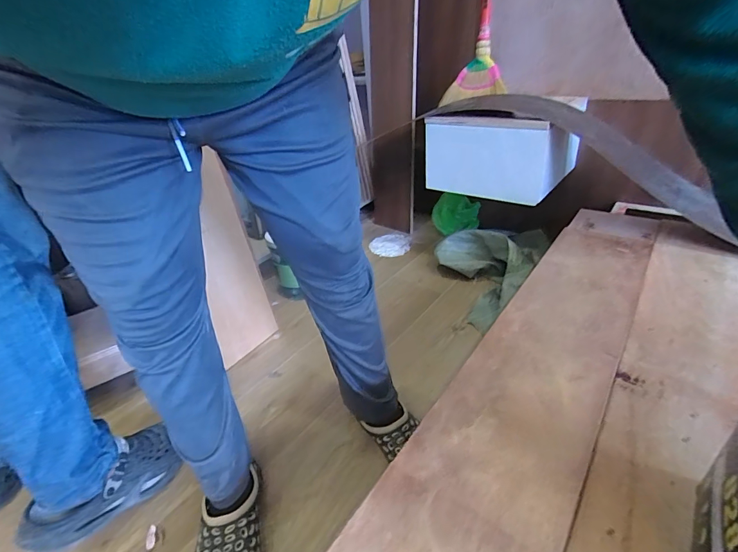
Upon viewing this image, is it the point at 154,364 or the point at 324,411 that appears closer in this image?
the point at 154,364

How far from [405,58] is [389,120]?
217mm

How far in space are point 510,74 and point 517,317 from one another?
0.988 m

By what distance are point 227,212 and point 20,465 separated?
0.649m

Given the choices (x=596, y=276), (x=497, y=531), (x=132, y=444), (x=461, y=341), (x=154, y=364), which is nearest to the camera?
(x=497, y=531)

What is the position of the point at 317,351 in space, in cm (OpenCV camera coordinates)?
(-13.4, 19.8, 100.0)

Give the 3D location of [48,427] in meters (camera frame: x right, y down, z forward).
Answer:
(-0.483, 0.228, 0.575)

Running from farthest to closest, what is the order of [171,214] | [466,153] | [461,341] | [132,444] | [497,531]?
[466,153]
[461,341]
[132,444]
[171,214]
[497,531]

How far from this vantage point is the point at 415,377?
3.164 feet

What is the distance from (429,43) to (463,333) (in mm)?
1073

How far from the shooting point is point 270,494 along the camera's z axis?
0.722m

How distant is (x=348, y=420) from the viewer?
84.7 cm

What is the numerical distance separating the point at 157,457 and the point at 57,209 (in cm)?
56.7

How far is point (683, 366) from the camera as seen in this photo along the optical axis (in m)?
0.615

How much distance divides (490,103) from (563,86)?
26.1 centimetres

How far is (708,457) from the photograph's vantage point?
1.593 ft

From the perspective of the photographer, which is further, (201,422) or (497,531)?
(201,422)

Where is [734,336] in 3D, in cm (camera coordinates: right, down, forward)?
(68.9, 11.3, 71.9)

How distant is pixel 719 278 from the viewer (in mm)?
863

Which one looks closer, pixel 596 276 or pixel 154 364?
pixel 154 364

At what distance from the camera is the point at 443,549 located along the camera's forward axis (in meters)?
0.414

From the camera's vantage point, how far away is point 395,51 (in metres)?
1.394

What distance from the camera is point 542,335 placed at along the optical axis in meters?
0.655
